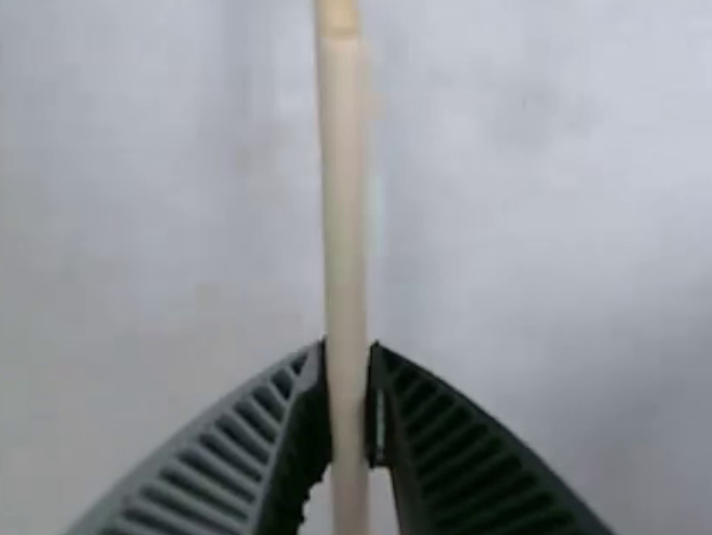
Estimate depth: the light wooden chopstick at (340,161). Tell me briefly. About 12.4 cm.
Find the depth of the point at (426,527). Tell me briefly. Depth: 9.3 cm.
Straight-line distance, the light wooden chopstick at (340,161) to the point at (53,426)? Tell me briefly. Somewhere around 9.0 cm.
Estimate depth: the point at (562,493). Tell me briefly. 9.5 cm from the camera.
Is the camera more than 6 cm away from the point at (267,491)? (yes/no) yes
